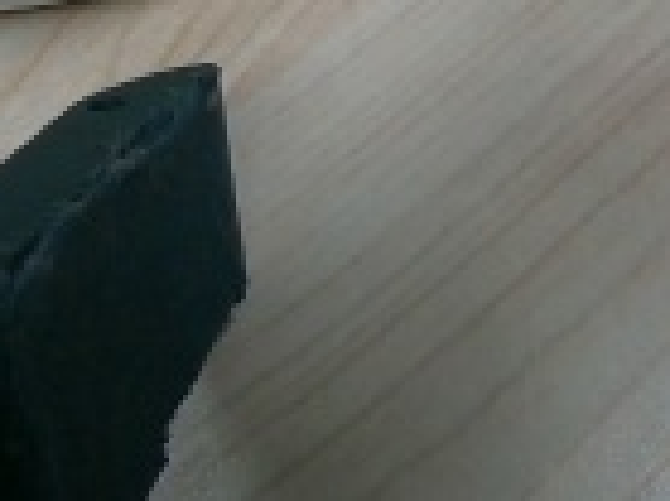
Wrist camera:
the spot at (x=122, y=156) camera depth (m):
0.070
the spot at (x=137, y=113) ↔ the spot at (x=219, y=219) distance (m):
0.010
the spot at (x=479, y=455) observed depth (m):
0.096
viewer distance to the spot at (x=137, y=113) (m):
0.076
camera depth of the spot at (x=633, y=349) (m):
0.096
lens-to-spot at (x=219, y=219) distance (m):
0.080
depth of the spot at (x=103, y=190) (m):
0.068
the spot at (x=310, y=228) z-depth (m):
0.107
